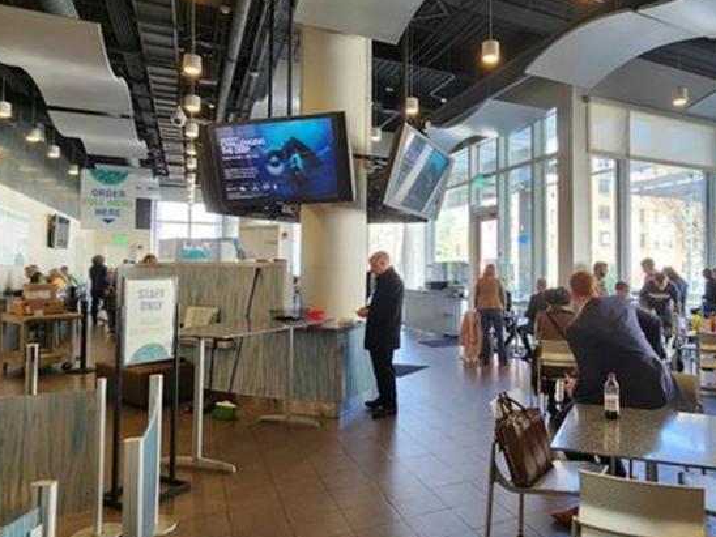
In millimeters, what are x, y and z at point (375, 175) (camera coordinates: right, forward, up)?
(291, 7045, 1209)

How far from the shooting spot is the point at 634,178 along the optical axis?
897 cm

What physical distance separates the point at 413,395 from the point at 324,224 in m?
2.23

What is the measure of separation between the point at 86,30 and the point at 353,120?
10.4ft

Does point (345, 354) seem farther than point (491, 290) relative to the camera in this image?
No

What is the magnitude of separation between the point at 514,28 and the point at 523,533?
7.97 metres

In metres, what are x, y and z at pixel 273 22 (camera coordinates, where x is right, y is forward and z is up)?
(-0.89, 6.37, 2.81)

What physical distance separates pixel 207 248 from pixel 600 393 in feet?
30.1

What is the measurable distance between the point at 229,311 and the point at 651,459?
4966mm

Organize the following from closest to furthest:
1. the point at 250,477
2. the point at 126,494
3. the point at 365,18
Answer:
the point at 126,494 → the point at 250,477 → the point at 365,18

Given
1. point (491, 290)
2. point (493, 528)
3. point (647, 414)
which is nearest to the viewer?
point (647, 414)

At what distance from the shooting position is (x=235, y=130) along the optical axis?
5789mm

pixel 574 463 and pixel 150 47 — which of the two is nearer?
pixel 574 463

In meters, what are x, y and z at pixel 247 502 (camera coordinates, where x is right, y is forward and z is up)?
(-0.66, 3.74, -1.51)

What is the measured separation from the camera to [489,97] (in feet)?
28.1

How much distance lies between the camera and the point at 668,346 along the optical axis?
613cm

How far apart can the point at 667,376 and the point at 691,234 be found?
317 inches

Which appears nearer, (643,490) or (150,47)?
(643,490)

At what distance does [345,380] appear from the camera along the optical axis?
18.5 ft

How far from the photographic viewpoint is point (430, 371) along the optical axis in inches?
303

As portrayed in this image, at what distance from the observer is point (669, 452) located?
2.04 m

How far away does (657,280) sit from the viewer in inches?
255

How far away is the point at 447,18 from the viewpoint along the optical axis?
7.98m
